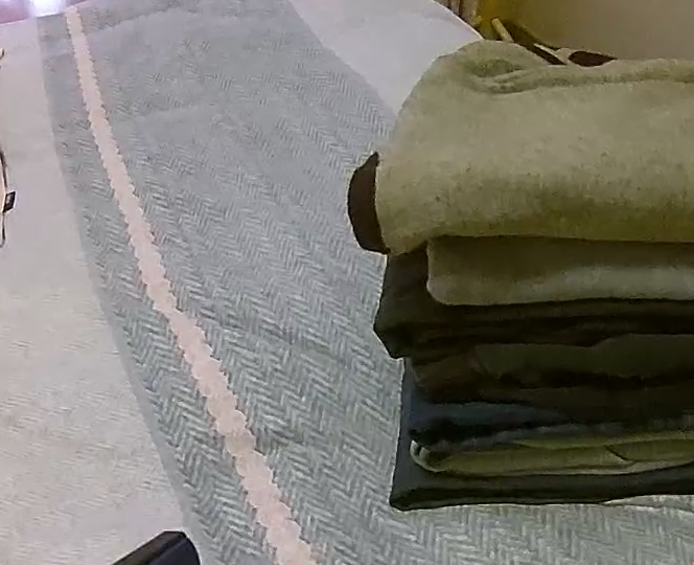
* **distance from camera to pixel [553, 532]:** 473 millimeters
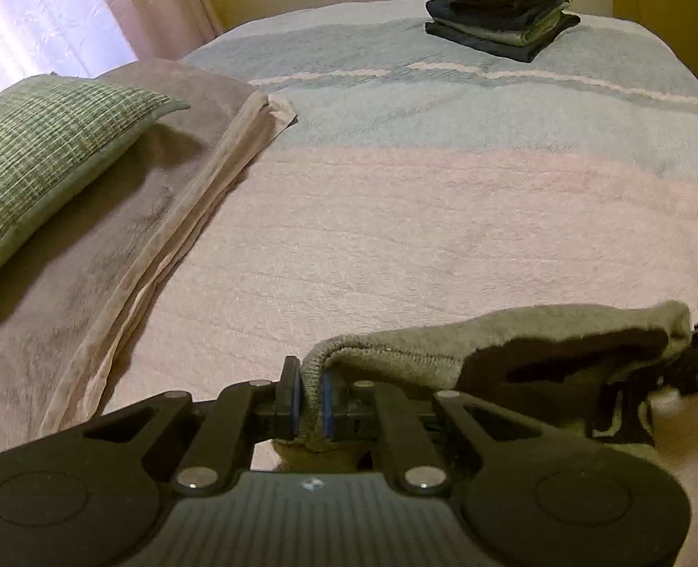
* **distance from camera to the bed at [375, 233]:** 436 millimeters
